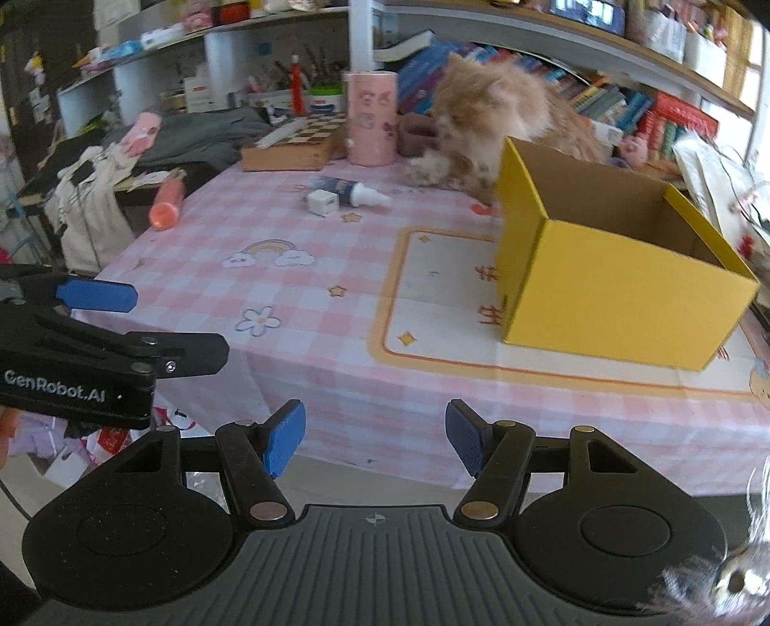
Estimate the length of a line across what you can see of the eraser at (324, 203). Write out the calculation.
True size ≈ 3.8 cm
Opposite edges: (308, 203), (339, 203)
Apparent size = 339 - 308 = 31 px
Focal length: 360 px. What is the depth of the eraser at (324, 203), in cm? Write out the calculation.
Distance from the camera = focal length × true size / apparent size = 360 × 3.8 / 31 = 44.1 cm
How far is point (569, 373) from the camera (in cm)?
25.8
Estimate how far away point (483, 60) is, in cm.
58.4
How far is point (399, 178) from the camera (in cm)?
52.1
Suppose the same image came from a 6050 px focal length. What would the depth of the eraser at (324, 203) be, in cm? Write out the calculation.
Distance from the camera = focal length × true size / apparent size = 6050 × 3.8 / 31 = 741.6 cm
